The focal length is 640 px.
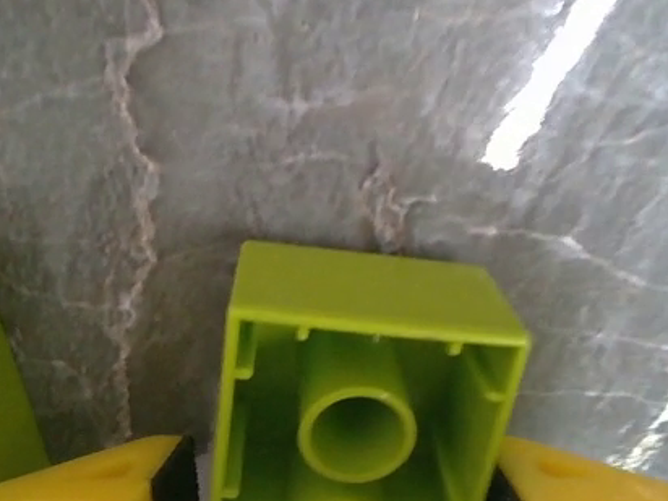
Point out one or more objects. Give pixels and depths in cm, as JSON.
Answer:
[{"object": "lime green brick", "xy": [363, 326], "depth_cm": 6.7}]

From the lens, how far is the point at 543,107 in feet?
0.27

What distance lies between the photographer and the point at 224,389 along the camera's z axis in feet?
0.23

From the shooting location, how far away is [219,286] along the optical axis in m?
0.09

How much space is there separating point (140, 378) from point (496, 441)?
1.99 inches

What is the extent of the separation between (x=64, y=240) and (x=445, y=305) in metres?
0.05

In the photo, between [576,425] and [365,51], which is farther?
[576,425]

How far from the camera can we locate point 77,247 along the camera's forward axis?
8.4cm

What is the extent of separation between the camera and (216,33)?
0.07 m

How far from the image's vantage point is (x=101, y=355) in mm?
91

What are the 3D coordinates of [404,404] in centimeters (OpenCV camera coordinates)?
(0.8, 1.7, 7.1)

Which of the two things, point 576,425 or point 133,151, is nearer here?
point 133,151

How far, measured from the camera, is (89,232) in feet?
0.27

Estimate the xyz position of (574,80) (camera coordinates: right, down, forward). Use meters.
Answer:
(0.030, -0.021, 0.080)

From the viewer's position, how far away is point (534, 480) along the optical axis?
3.00 inches

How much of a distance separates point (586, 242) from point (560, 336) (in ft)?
0.05

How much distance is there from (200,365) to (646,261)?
0.07 metres
